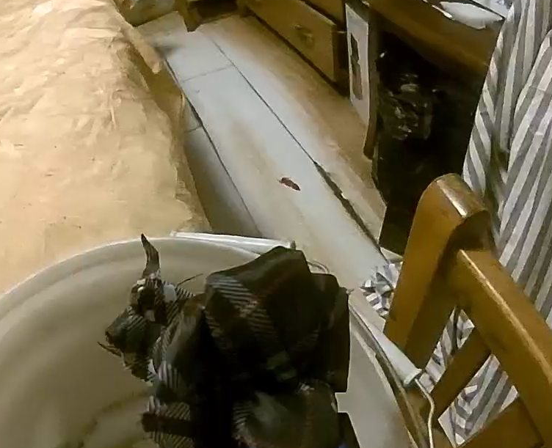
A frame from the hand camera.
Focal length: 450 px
**Question:** Figure out whether pixel <542, 346> or pixel <469, 344> is nearer the camera.
Options: pixel <469, 344> | pixel <542, 346>
**Answer:** pixel <542, 346>

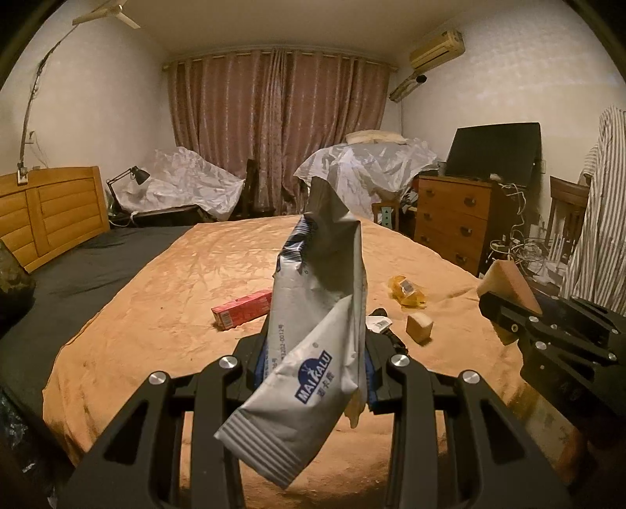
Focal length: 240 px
**Question:** Figure out whether pixel <205, 267> or pixel <282, 67> is nearer the camera.
Options: pixel <205, 267> | pixel <282, 67>
**Answer:** pixel <205, 267>

